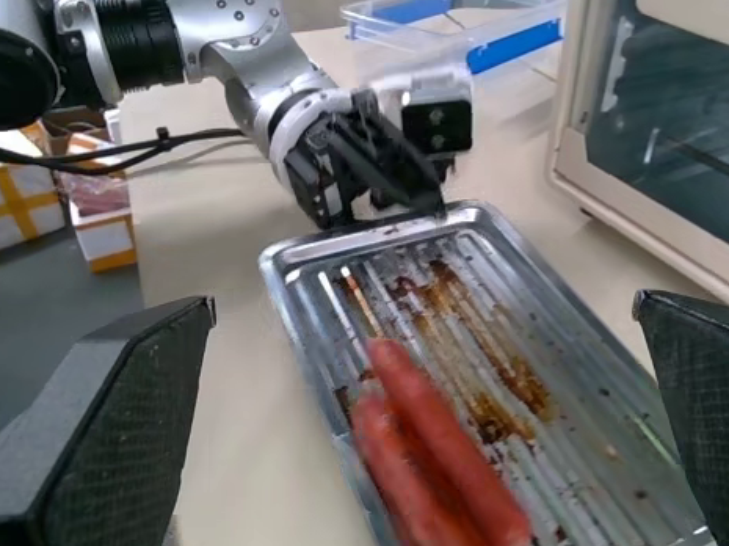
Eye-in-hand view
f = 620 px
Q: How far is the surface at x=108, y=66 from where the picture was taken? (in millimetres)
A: 347 millimetres
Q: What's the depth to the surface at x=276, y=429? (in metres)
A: 0.281 metres
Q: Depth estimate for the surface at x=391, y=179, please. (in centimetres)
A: 31.6 centimetres
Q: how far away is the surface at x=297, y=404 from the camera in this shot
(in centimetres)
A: 29.4 centimetres
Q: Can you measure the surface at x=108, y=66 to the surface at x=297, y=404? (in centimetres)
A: 21.4 centimetres
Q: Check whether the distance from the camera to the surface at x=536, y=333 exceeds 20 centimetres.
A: yes
